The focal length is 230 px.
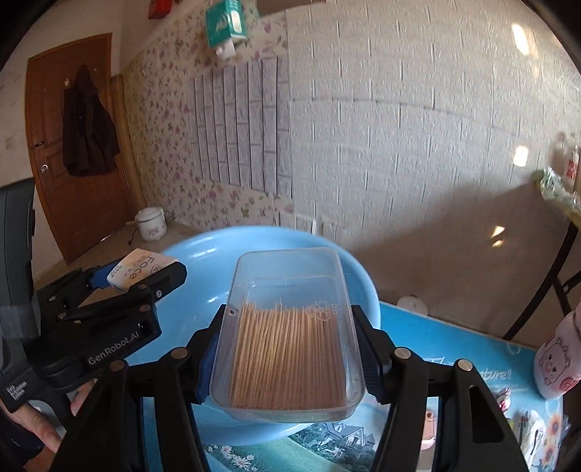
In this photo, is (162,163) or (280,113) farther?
(162,163)

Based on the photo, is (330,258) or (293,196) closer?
(330,258)

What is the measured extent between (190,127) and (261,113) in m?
0.514

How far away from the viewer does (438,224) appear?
0.644 metres

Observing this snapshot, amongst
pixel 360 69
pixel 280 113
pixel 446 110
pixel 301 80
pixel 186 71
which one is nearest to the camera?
pixel 446 110

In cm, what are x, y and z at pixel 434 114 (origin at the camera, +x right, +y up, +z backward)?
(42.3, 36.8, -50.1)

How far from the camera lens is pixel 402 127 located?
579mm

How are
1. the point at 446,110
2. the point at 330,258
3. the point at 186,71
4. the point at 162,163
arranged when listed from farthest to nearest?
1. the point at 162,163
2. the point at 186,71
3. the point at 446,110
4. the point at 330,258

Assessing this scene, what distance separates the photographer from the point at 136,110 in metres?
1.290

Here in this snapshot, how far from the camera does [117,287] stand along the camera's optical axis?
0.144 metres

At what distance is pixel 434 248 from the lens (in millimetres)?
689

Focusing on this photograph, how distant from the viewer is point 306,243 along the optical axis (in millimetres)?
275

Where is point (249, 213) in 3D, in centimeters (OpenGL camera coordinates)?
(-20.9, 11.5, -112.9)

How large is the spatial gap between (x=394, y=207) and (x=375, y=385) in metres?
0.742

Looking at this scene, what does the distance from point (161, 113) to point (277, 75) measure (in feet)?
3.043

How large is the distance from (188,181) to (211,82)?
0.645 meters

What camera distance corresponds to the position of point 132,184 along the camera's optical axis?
168.7 cm

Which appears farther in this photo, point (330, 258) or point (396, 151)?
point (396, 151)

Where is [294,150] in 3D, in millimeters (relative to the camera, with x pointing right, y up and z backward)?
(16, 328, -825)

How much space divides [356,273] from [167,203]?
173.1 cm

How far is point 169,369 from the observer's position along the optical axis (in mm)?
61

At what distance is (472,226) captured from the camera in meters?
0.571

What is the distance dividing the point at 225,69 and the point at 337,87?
536 mm
